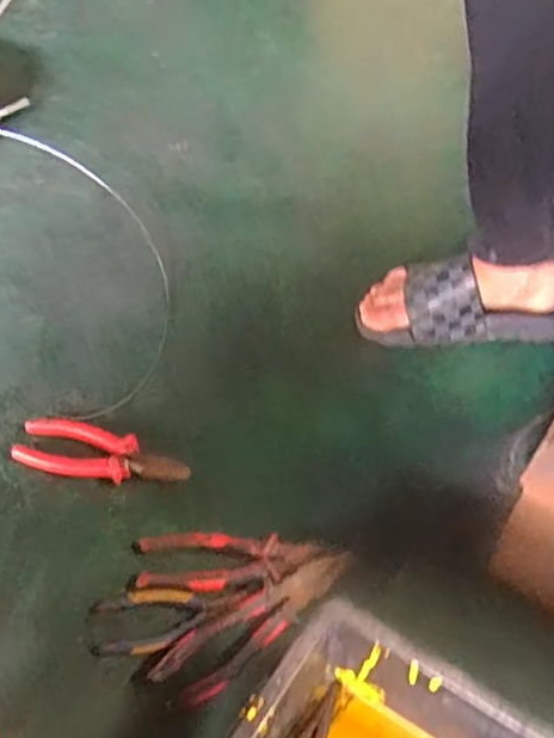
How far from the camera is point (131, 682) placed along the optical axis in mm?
525

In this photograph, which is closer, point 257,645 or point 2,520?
point 257,645

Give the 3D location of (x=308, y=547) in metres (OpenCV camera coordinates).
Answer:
(0.027, 0.169, 0.613)

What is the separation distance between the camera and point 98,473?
0.661 m

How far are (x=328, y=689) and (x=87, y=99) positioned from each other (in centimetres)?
101.0

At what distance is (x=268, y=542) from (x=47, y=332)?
0.405 meters

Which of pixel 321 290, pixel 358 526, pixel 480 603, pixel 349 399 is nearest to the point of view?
pixel 480 603

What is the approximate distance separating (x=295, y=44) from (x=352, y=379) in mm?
1043

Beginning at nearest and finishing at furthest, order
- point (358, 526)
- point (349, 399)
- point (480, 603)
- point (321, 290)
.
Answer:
point (480, 603), point (358, 526), point (349, 399), point (321, 290)

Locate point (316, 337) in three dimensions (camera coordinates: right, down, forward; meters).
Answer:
(0.044, -0.031, 0.861)

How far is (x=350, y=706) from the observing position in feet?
1.730

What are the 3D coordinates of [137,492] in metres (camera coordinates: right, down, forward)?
(-0.141, 0.127, 0.650)

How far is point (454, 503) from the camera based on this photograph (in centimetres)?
69.4

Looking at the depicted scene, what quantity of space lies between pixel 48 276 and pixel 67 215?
11.0cm

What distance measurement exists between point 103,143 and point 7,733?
87.9 centimetres

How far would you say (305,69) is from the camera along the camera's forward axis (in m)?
1.577

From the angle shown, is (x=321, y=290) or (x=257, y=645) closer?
(x=257, y=645)

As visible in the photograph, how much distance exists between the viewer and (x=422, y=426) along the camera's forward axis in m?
0.762

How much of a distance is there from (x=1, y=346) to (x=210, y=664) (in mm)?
489

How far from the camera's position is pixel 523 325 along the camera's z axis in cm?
81.5

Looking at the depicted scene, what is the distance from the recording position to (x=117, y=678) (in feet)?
1.725

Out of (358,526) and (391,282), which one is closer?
(358,526)

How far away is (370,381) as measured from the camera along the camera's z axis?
0.810m
